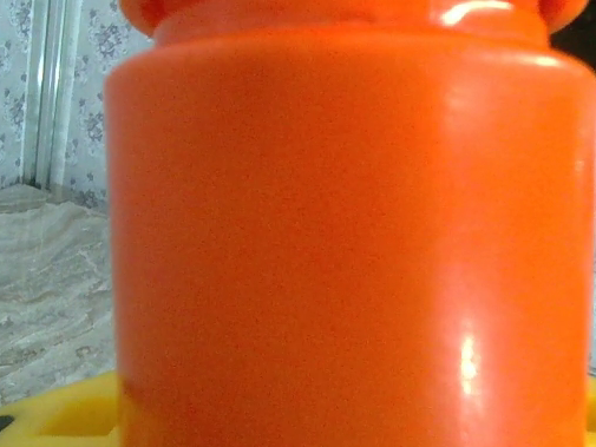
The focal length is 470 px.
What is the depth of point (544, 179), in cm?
4.7
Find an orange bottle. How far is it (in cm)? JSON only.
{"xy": [354, 132], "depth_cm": 4.3}
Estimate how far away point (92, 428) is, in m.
0.067
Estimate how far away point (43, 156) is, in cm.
70.1
